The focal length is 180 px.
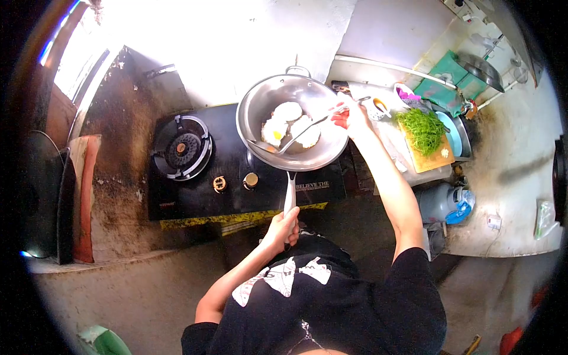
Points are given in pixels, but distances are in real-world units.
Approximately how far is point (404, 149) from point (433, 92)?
511 mm

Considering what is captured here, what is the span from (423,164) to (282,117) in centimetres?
64.3

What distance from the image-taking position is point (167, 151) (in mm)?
559

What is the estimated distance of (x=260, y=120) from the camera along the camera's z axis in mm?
575

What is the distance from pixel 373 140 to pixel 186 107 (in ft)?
2.680

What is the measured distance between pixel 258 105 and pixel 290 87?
110 mm

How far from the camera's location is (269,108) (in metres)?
0.575

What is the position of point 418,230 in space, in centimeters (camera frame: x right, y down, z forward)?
(24.7, 9.7, 28.0)

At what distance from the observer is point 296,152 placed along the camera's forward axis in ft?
1.979

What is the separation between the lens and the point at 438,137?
0.623 metres

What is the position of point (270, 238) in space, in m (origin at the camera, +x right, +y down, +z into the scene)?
(-0.046, 0.127, 0.384)

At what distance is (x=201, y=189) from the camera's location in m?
0.590

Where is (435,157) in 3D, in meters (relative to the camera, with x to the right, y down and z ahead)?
(0.702, -0.112, 0.673)

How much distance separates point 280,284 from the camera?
225mm

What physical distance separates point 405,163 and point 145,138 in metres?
1.114

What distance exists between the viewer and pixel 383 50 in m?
0.546

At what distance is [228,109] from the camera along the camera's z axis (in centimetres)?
72.9
